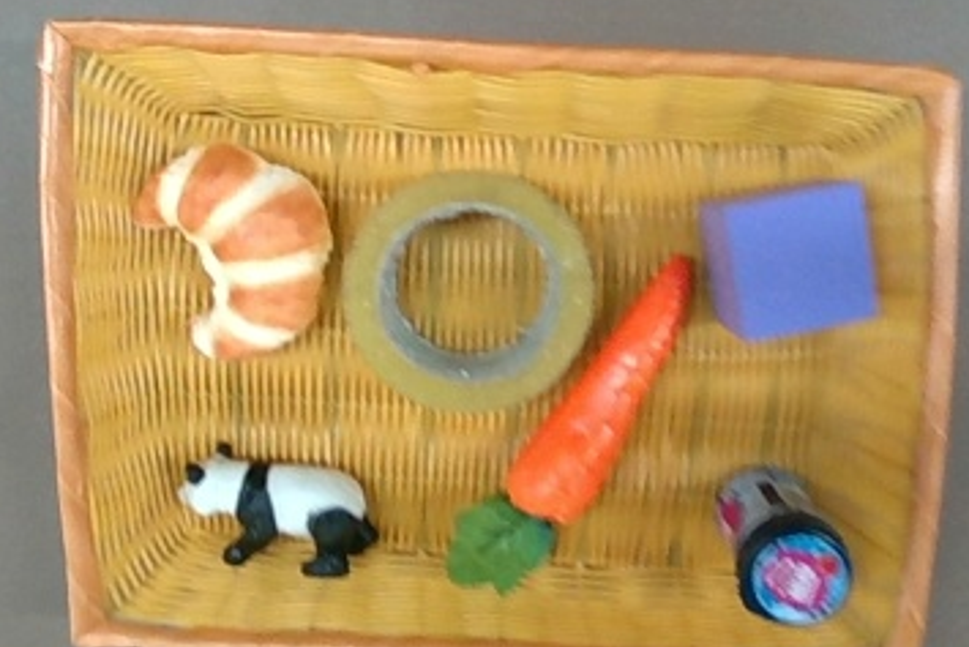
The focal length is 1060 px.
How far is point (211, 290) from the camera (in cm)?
52.3
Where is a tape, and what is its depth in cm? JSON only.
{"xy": [451, 380], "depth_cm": 48.1}
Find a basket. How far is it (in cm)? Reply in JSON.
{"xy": [634, 135], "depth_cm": 50.5}
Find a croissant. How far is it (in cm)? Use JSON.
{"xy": [252, 217], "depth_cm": 46.7}
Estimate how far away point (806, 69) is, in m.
0.451
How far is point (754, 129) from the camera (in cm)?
49.7
